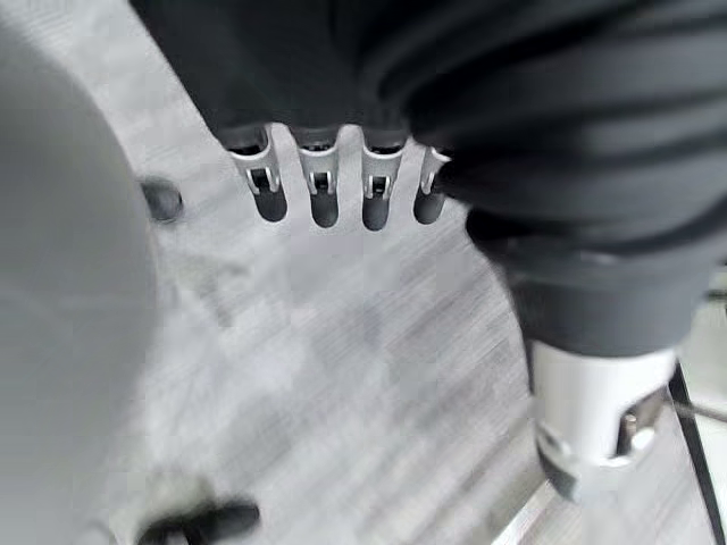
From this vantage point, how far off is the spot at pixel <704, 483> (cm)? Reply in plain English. In this image, the depth of the spot at pixel <704, 483> is roughly 116.1 centimetres.
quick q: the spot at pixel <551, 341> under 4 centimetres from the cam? Nope
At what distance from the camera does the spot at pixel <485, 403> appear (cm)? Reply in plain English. The distance between the lens and the spot at pixel <485, 403> is 79.3 centimetres.
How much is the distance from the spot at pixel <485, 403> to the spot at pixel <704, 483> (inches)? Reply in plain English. The vector from the spot at pixel <485, 403> to the spot at pixel <704, 483> has a length of 39.6 inches.
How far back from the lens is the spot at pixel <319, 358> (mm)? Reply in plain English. The z-distance from the camera to the spot at pixel <319, 358> is 647 millimetres.
